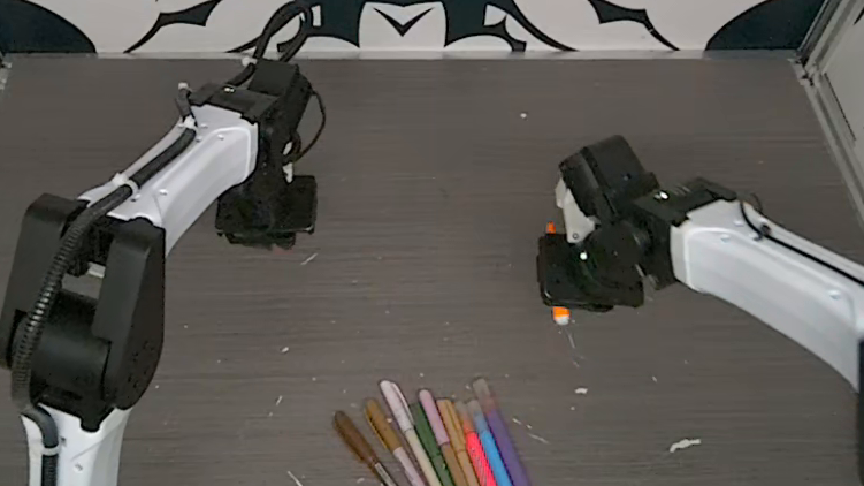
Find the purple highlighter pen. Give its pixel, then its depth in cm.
(487, 402), 89.8 cm
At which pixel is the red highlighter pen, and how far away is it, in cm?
(468, 428), 88.2 cm
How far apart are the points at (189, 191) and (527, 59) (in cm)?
75.5
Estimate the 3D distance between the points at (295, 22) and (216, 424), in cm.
57.5
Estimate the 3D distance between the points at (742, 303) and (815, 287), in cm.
6.9
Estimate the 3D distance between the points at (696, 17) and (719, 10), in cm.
3.2
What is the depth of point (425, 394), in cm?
90.5
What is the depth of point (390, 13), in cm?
122.2
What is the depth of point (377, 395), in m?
0.908
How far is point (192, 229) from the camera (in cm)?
66.2
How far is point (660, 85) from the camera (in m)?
1.260
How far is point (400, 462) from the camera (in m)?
0.867
